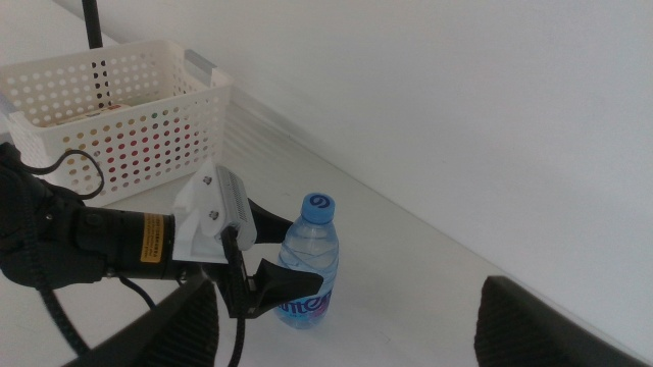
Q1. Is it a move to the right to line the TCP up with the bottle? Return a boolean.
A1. False

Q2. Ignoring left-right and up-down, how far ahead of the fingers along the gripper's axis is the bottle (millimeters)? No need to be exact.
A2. About 289 millimeters.

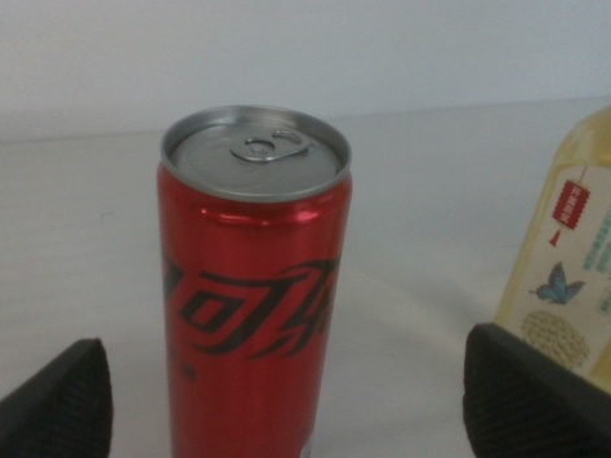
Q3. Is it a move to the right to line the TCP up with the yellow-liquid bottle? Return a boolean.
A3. True

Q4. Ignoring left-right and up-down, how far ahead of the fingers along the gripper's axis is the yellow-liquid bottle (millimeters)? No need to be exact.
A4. About 106 millimeters.

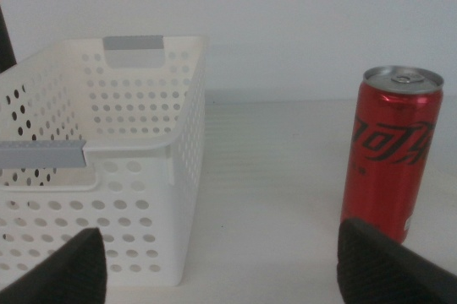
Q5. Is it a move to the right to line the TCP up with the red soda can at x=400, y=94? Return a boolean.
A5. True

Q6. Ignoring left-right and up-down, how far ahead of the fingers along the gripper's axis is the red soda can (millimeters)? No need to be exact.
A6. About 161 millimeters.

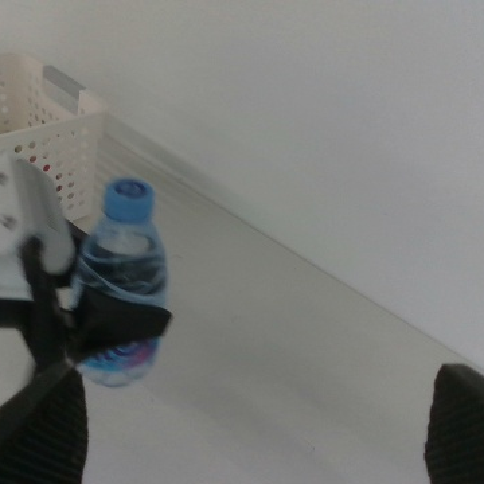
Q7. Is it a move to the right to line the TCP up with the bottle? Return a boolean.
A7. False

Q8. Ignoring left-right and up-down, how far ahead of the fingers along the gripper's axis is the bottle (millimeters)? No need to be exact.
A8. About 246 millimeters.

